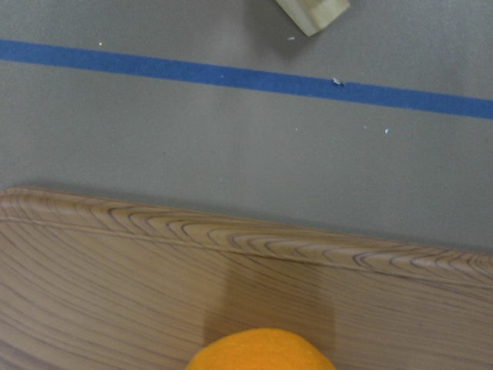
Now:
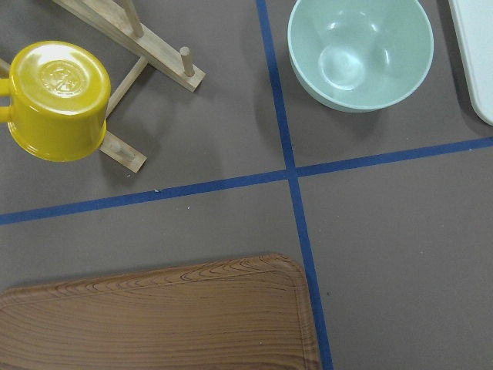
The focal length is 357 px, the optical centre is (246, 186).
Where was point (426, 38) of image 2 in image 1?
out of view
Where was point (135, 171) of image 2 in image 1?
[321, 26]
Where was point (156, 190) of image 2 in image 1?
[336, 81]
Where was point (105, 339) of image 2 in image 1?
[183, 333]
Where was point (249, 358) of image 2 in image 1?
out of view
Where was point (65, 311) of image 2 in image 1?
[122, 259]
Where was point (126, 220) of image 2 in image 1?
[267, 120]
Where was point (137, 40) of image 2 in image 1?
out of view
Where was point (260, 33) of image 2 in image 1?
out of view
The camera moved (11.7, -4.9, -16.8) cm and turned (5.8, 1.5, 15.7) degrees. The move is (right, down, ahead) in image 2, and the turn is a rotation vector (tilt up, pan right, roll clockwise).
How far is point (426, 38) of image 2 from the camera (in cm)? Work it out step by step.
Match in image 1: out of view, so can't triangulate
Depth by eye ≈ 32.6 cm
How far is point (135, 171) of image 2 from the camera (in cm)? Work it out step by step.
Match in image 1: (321, 26)
Lens distortion: small
Corrected for the turn = (321, 26) rotated by (-5.8, -1.5, -15.7) degrees = (269, 56)
Disparity in x = 269 - 135 = 134 px
Pixels from centre = 269 - 246 = 23 px
Depth = (focal length × move right - pixels from centre × move ahead) / disparity = (357 × 11.7 - 23 × (-16.8)) / 134 = (4176.9 - (-386.4)) / 134 = 4563.3 / 134 = 34.1 cm
